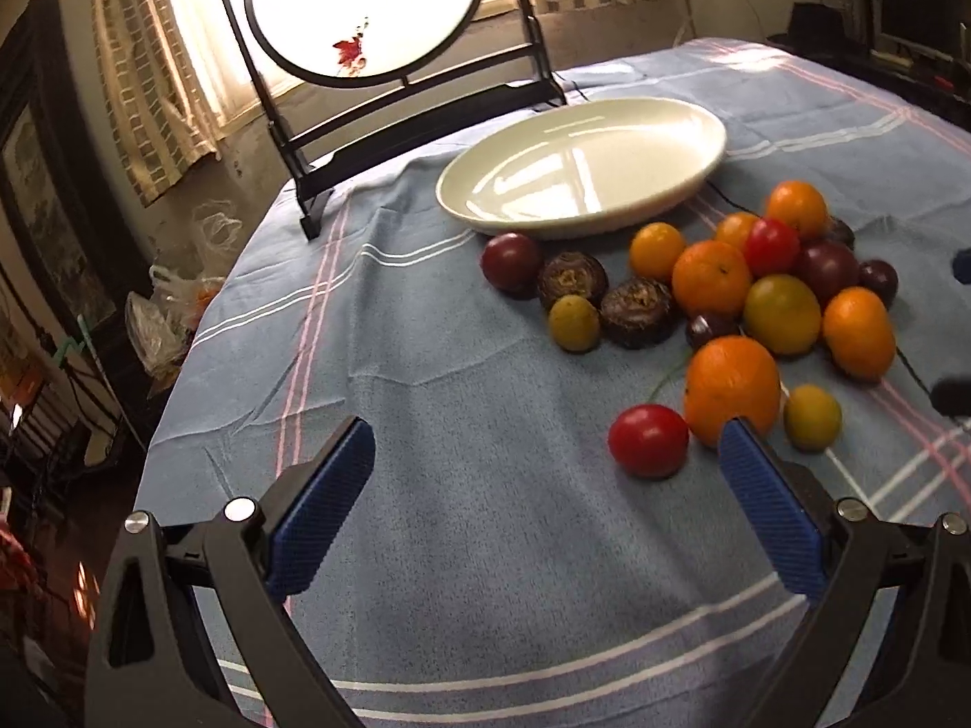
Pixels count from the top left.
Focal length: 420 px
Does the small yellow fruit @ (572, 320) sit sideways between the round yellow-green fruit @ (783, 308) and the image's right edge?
no

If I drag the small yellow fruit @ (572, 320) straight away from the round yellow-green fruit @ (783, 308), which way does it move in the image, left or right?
left

